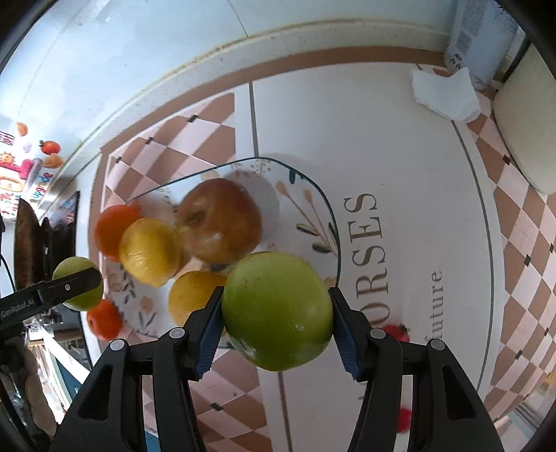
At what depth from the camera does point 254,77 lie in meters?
0.219

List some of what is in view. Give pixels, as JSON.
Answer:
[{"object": "tissue", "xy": [445, 94]}]

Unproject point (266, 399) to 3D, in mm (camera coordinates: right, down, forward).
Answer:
(-10, 167, 173)

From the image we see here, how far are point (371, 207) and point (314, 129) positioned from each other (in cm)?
9.4

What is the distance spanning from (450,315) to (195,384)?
0.924 ft

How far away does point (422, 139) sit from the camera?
0.529 feet

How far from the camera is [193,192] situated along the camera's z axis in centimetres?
14.5

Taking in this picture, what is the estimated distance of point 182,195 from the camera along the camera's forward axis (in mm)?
200

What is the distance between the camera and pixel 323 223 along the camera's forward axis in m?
0.156

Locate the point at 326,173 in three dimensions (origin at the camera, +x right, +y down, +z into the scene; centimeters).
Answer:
(4.5, -5.7, 18.4)

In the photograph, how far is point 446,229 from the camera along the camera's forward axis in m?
0.149

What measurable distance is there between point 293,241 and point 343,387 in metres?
0.146

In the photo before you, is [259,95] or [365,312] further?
[259,95]

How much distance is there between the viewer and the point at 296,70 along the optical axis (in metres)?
0.206

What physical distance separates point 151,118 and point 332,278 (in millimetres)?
345

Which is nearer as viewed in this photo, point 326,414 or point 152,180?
point 326,414

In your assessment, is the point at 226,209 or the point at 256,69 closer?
the point at 226,209

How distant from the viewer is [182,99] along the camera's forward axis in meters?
0.248
